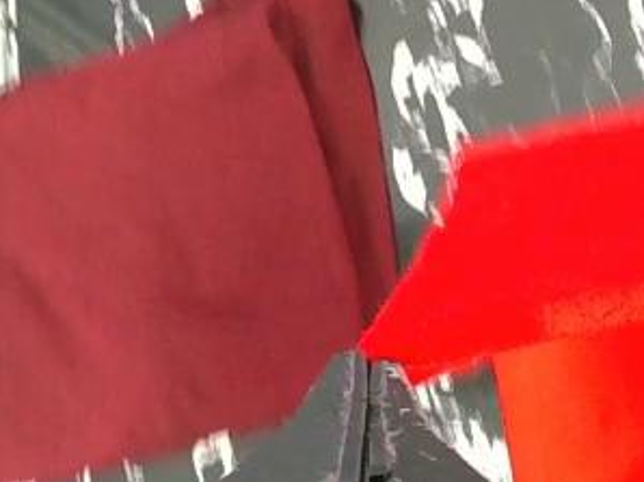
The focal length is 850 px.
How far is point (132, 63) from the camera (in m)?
0.41
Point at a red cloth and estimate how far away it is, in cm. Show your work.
Position in the image: (158, 217)
Endpoints: (118, 56), (206, 433)
Size in pixels = sqrt((206 - 118)^2 + (433 - 56)^2) = 387 px
True size ≈ 18.9 cm
Depth = focal length * true size / size in pixels = 850 * 18.9 / 387 = 41.5 cm
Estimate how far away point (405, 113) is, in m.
0.42
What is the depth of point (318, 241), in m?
0.38
